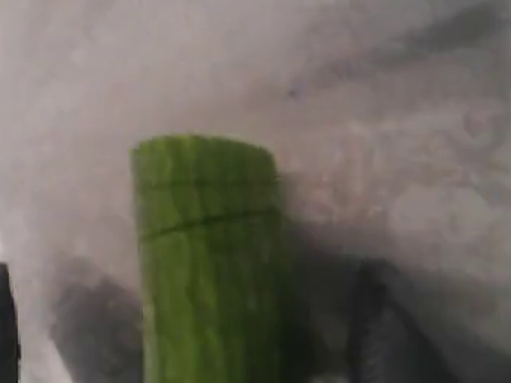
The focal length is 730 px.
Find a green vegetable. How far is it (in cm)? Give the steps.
Pixel: (213, 254)
Edge pixels: (145, 327), (288, 321)
Apparent size = √((288 - 145)² + (327 - 321)²) = 143 px
True size ≈ 2.3 cm
Depth = focal length × true size / apparent size = 730 × 2.3 / 143 = 11.7 cm
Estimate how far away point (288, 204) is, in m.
0.135
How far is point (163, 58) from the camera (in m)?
0.145
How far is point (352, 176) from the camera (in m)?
0.133
